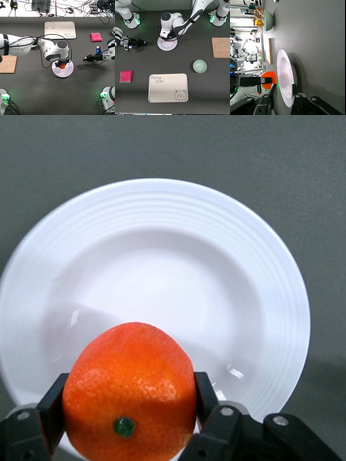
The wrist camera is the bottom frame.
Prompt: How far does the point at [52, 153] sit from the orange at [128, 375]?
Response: 16.5 centimetres.

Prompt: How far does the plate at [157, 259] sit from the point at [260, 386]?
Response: 12.7 centimetres.

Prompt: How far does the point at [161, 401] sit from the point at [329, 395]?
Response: 20.3 centimetres.

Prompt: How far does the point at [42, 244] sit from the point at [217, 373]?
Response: 16.6 centimetres.

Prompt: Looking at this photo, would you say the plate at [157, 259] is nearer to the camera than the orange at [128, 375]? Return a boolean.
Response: False

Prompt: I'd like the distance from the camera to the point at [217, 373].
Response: 22.8 centimetres.

